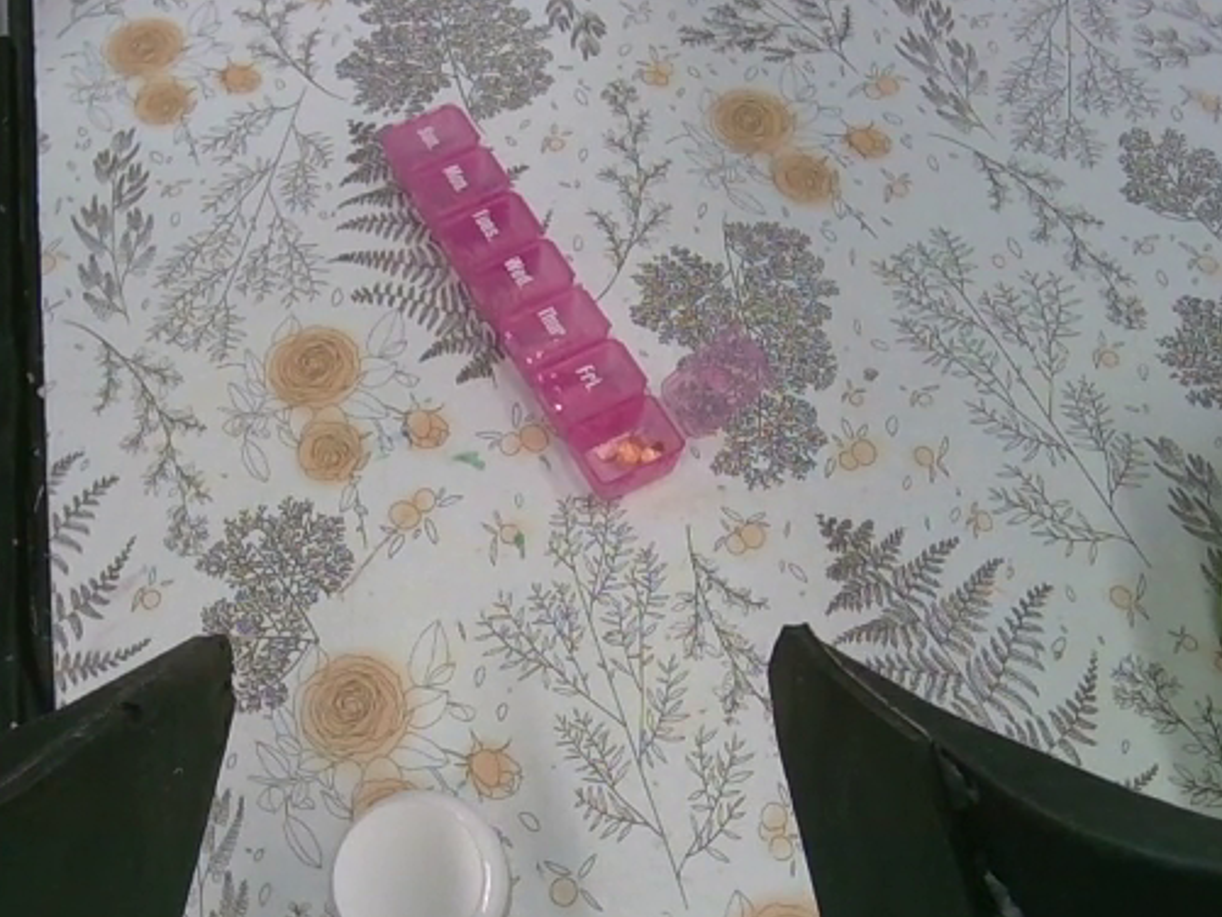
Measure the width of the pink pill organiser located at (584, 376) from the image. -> roughly 1.6 inches
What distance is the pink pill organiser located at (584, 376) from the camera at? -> roughly 14.6 inches
